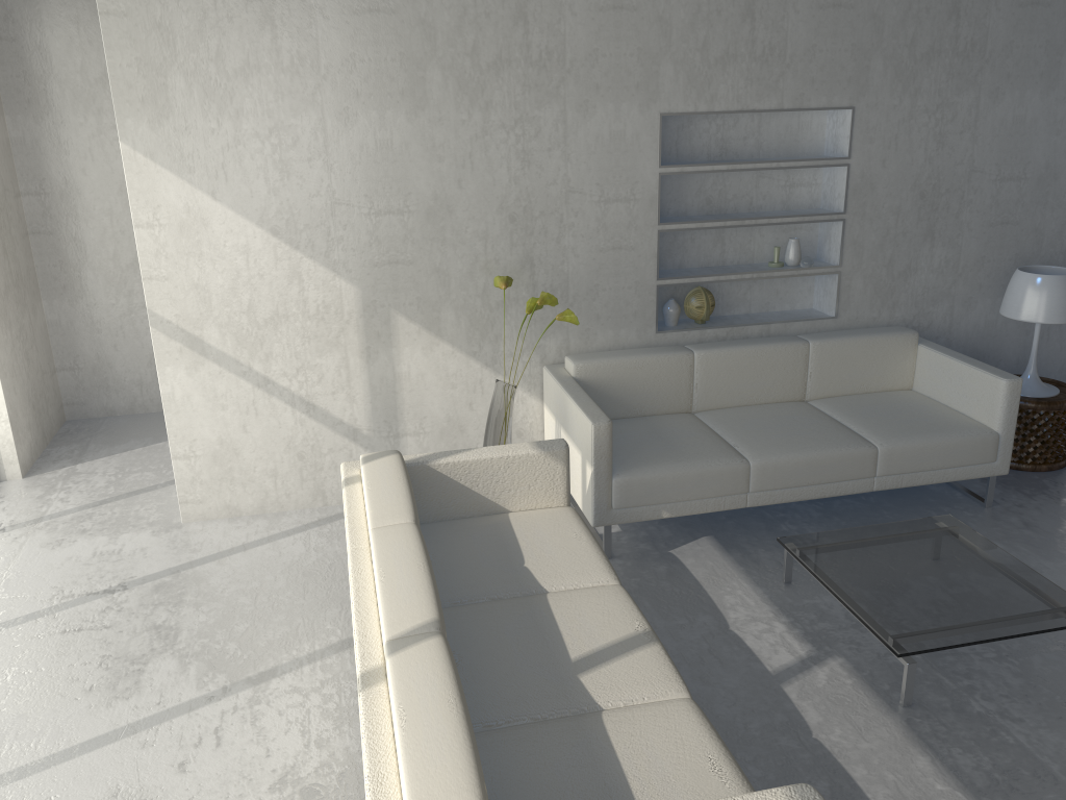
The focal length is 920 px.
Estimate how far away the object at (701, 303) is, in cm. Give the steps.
Endpoints: (699, 286), (699, 324)
Actual size: about 18.2 cm
Apparent size = 324 - 286 = 38 px
Depth = focal length * actual size / apparent size = 920 * 18.2 / 38 = 440.6 cm
